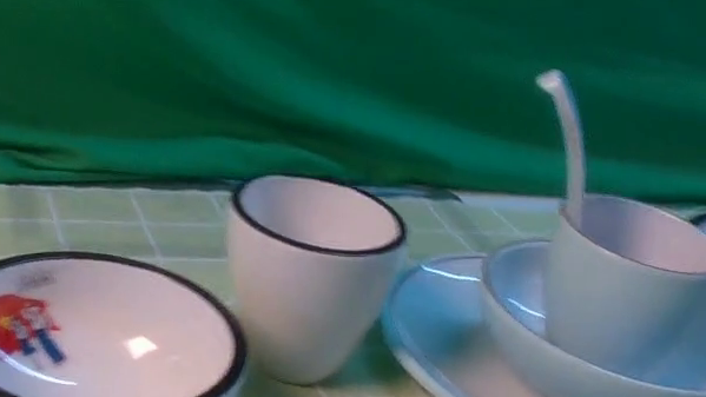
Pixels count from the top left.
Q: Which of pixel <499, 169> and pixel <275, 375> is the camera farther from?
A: Pixel <499, 169>
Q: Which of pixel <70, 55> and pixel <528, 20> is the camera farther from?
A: Pixel <528, 20>
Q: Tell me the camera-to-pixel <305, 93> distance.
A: 655 mm
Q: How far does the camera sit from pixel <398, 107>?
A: 686 mm
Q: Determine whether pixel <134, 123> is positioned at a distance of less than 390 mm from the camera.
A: No
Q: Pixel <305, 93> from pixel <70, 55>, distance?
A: 144 mm
